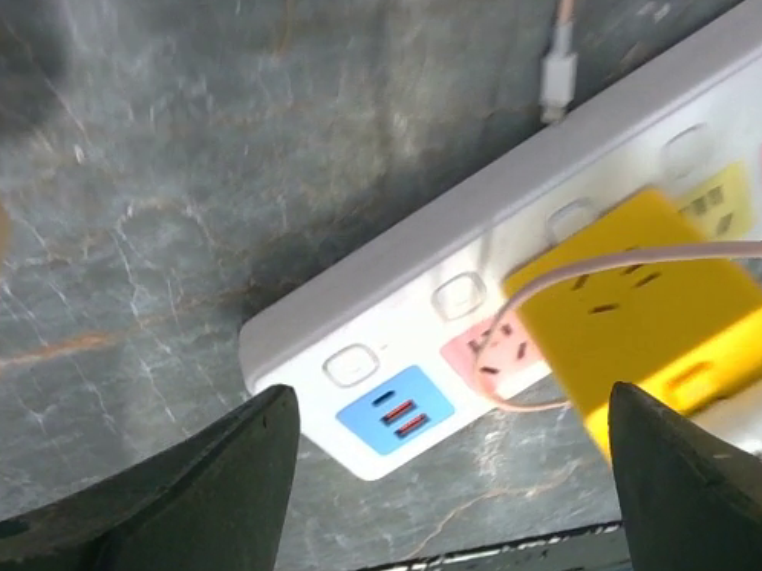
(1) If the gripper sweeps from the far right of the camera view to the far left, does it pass the yellow adapter at pixel x=670, y=326 after or before passing its current position?
Solution: before
(2) To bring the yellow adapter at pixel x=670, y=326 to the middle of the view, should the viewport pan left or right?
Solution: right
